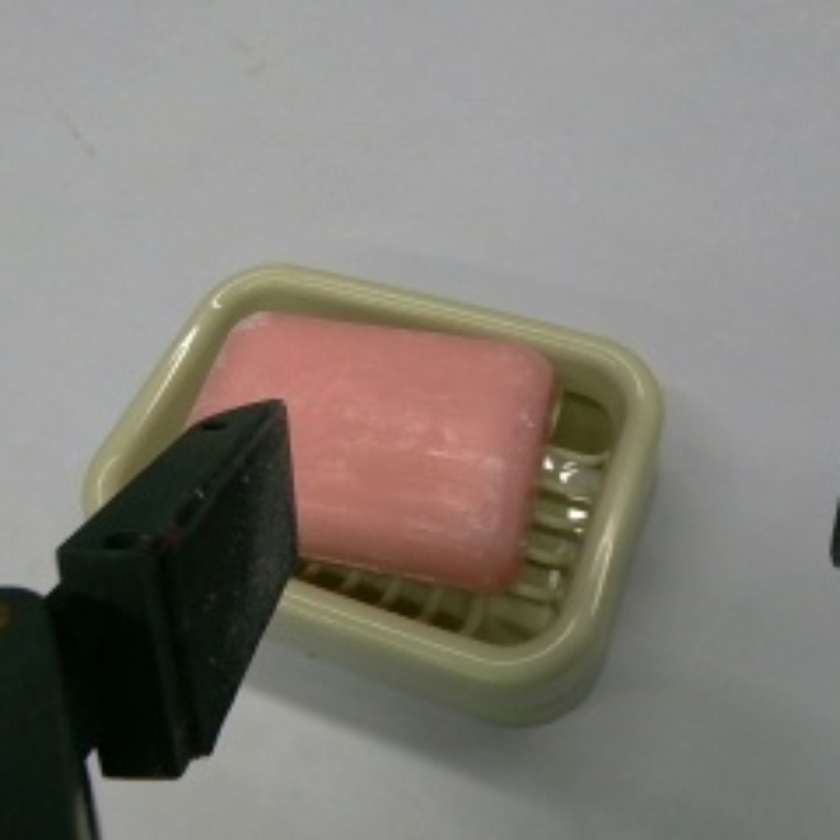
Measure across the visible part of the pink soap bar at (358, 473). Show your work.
True size ≈ 5.1 cm
Edge pixels: (342, 561), (387, 330)
Size in the image = sqrt((387 - 342)^2 + (561 - 330)^2) = 235 px
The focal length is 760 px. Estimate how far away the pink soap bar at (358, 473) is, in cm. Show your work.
Depth = focal length * true size / size in the image = 760 * 5.1 / 235 = 16.5 cm
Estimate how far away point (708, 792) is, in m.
0.158
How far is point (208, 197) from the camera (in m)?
0.266
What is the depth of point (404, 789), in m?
0.163
